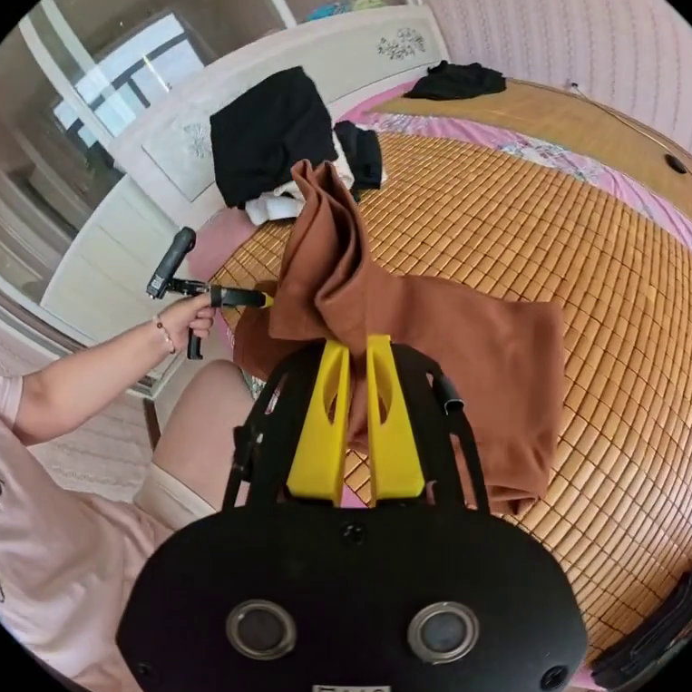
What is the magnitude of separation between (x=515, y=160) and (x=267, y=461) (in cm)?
69.5

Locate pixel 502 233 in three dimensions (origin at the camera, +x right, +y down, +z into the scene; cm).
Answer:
(25.9, -18.3, 34.4)

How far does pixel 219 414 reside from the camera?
1.156 feet

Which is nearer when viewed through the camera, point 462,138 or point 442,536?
point 442,536

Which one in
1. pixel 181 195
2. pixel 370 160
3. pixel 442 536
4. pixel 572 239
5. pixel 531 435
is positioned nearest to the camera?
pixel 442 536

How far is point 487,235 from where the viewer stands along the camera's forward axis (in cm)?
35.2

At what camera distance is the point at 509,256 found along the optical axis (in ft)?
1.067

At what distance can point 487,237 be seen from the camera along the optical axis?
0.351 m

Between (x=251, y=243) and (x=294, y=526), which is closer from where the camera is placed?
(x=294, y=526)

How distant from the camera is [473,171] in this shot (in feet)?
1.397

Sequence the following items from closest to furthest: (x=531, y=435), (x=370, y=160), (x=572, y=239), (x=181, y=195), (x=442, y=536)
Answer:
(x=442, y=536)
(x=531, y=435)
(x=572, y=239)
(x=370, y=160)
(x=181, y=195)

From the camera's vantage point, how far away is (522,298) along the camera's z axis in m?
0.295

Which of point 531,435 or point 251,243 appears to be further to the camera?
point 251,243

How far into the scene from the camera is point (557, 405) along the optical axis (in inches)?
8.40

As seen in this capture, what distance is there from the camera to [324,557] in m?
0.041

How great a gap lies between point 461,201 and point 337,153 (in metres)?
0.246

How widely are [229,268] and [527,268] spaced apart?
23.45 inches

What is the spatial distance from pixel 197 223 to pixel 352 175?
626 mm

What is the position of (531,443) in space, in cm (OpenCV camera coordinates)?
(19.4, 10.5, 21.4)

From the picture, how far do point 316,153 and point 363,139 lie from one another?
0.521 feet

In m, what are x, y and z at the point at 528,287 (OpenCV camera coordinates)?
(0.259, -0.080, 0.298)

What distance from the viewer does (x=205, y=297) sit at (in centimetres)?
33.3

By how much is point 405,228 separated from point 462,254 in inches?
4.59
